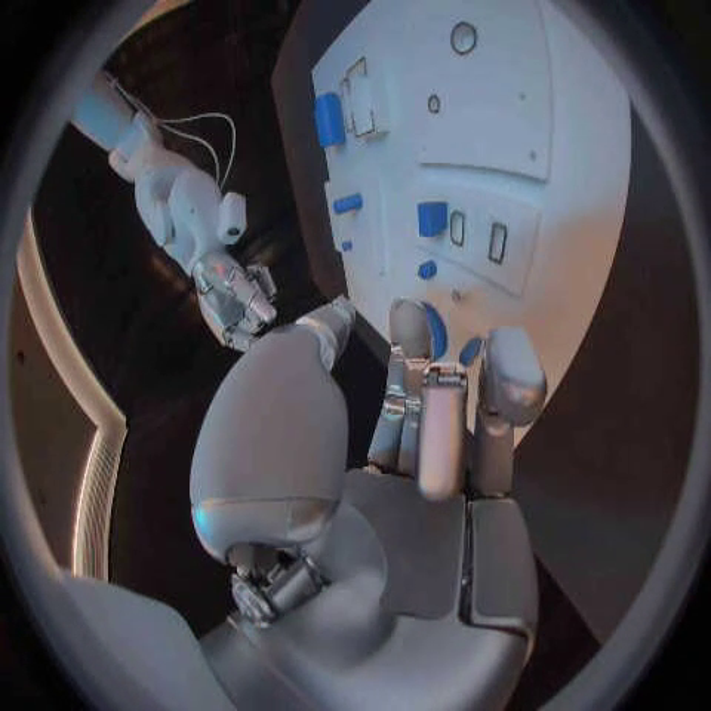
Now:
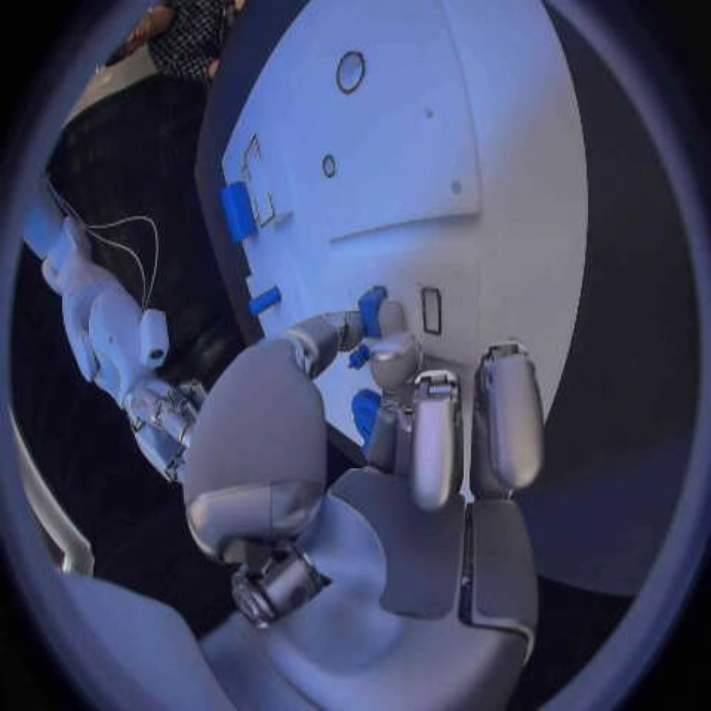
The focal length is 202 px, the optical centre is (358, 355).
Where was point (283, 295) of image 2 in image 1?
[364, 203]
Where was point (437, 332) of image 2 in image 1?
[499, 261]
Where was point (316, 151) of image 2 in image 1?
[424, 88]
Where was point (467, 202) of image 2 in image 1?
[539, 169]
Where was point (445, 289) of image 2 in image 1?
[511, 229]
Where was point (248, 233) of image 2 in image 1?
[336, 141]
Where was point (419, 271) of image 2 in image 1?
[494, 209]
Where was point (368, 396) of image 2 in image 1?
[425, 308]
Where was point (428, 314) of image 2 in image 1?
[494, 245]
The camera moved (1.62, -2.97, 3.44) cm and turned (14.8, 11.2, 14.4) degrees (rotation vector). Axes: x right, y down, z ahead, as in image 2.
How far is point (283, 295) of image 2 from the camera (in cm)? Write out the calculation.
Same point in image 1: (364, 203)
Lens distortion: too large to triangulate
Estimated depth ≈ 23.6 cm
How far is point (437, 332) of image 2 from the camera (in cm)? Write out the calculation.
Same point in image 1: (499, 261)
Lens distortion: too large to triangulate
Estimated depth ≈ 11.7 cm
